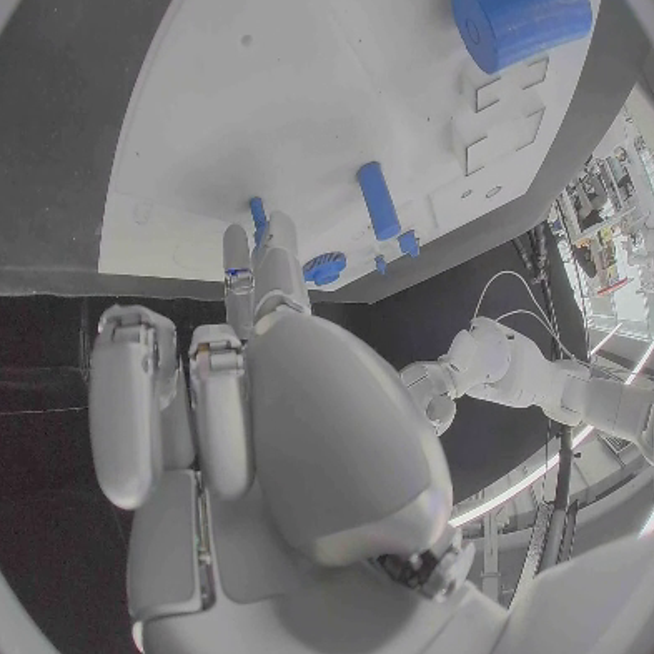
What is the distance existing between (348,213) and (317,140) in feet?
0.295

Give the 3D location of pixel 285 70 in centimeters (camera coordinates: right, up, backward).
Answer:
(-1.7, 8.3, -6.6)

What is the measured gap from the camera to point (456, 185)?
18.3cm

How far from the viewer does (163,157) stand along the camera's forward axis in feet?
0.259

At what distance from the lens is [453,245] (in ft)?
1.389

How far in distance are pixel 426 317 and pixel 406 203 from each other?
692 millimetres

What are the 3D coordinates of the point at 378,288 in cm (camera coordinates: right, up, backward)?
(15.0, 8.8, -63.8)

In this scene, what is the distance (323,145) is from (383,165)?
0.173 ft

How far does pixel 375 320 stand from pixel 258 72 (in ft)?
2.904

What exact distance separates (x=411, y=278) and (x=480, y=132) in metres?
0.573

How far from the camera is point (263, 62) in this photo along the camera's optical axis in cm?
6.0

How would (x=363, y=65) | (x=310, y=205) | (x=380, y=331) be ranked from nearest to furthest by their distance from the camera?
(x=363, y=65), (x=310, y=205), (x=380, y=331)

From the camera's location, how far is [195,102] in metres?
0.063

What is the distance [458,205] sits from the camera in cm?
22.4

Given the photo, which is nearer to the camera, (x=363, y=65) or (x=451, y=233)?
(x=363, y=65)

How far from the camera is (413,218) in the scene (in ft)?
0.759

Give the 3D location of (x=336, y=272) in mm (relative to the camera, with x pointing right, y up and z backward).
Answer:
(13, 57, -288)

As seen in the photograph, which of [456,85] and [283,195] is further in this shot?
[283,195]

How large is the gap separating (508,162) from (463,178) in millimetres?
59

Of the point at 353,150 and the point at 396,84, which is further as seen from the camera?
the point at 353,150

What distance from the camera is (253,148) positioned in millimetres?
98

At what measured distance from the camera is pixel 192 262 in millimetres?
185

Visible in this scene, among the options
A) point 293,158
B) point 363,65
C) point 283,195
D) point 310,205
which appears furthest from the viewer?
point 310,205
